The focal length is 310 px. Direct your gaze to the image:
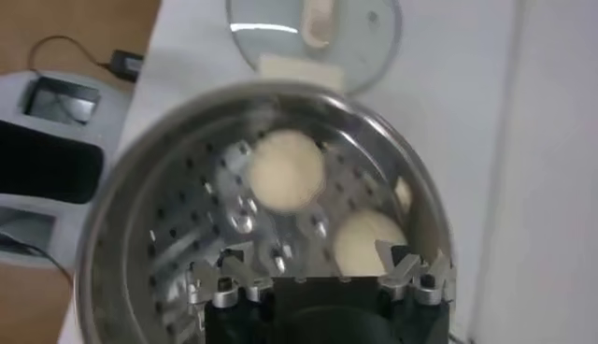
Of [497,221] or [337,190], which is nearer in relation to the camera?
[337,190]

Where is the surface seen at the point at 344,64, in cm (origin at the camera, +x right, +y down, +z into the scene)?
(6.9, -18.2, 49.3)

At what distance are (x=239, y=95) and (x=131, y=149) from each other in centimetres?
9.2

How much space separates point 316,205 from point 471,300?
0.358m

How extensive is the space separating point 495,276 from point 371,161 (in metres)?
0.359

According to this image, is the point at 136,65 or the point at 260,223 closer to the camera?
the point at 260,223

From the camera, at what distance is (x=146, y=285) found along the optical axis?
0.284 m

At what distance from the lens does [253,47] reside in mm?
475

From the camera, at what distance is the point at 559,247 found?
19.85 inches

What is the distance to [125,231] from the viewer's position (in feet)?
0.920

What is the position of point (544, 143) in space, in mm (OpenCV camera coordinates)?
(373, -53, 467)

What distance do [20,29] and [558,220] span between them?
1680mm

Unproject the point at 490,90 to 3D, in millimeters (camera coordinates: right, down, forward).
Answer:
(333, -154, 538)

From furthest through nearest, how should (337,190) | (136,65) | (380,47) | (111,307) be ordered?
1. (136,65)
2. (380,47)
3. (337,190)
4. (111,307)

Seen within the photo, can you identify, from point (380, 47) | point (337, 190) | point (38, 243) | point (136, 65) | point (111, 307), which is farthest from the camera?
point (136, 65)

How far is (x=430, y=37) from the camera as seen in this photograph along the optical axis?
525 millimetres

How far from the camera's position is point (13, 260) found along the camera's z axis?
85.0 centimetres

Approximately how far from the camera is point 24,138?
710 mm

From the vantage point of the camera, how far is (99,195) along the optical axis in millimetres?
225

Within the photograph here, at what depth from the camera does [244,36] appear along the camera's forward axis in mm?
474

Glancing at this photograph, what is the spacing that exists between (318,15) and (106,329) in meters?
0.421

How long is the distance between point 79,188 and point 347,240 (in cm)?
86.2

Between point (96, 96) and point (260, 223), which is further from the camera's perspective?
point (96, 96)
